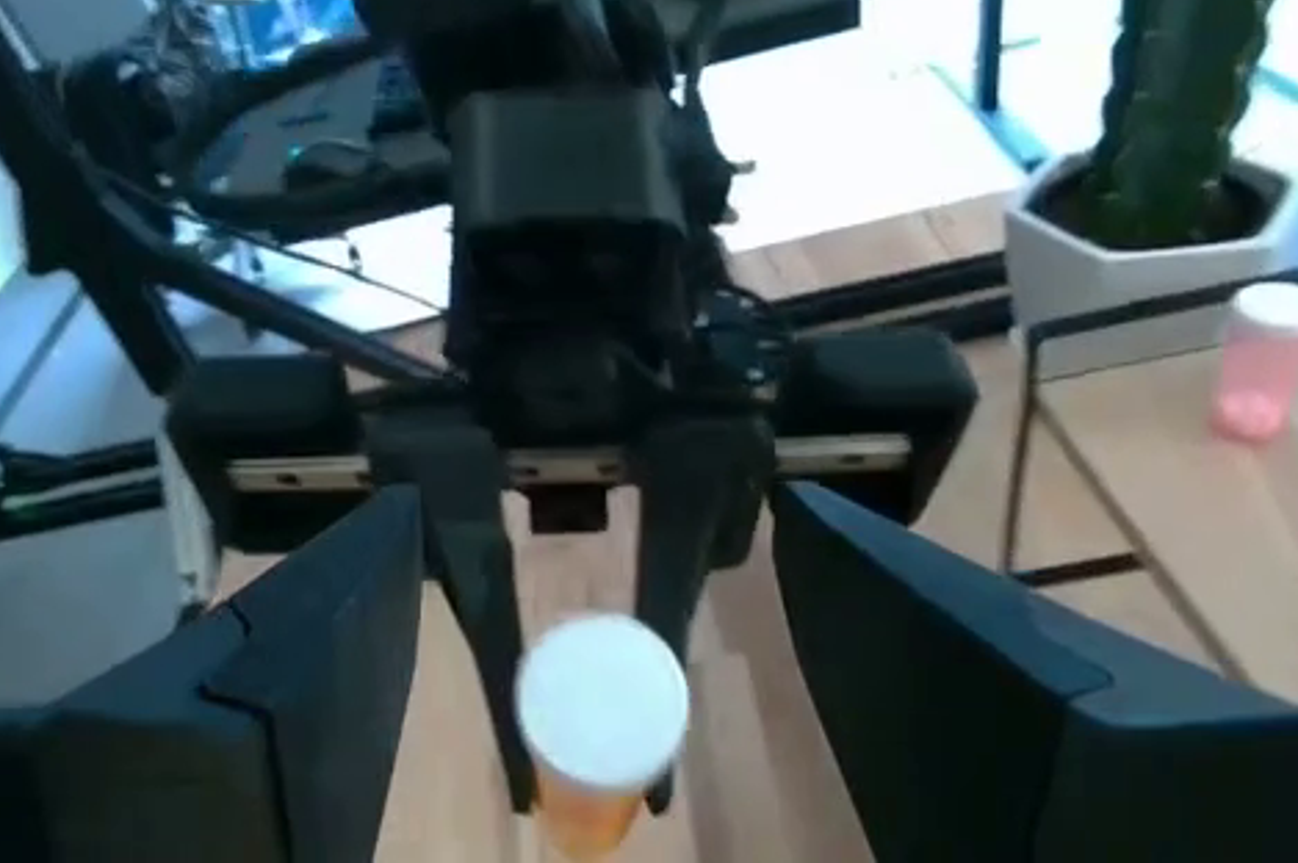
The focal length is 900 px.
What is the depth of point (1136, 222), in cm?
49.1
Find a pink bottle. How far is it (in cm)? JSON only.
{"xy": [1271, 363], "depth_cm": 33.3}
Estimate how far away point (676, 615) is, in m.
0.190
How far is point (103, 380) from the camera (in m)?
2.511
